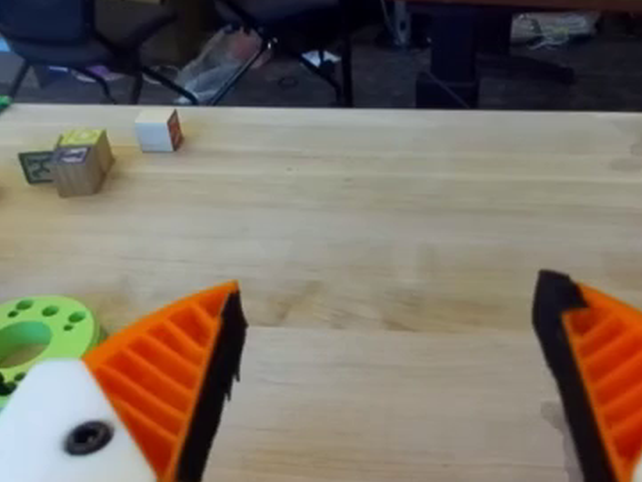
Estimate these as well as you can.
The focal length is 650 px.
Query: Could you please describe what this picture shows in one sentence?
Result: A gripper with orange ribbed fingers is held over a light wooden table with a few small blocks and a green ring-shaped part on its left side, and chairs in the background.
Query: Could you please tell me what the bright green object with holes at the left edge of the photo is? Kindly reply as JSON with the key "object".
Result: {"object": "a round, ring-shaped part with small holes around it"}
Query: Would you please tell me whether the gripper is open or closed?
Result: It is open.
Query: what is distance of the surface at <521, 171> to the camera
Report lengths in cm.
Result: 55.9
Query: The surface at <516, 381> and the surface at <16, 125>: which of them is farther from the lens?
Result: surface at <16, 125>
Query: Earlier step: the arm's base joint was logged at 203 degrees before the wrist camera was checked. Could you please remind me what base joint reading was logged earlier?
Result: 203 degrees
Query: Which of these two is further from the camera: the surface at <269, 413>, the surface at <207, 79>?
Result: surface at <207, 79>
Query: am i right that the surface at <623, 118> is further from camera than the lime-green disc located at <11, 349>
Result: Yes.
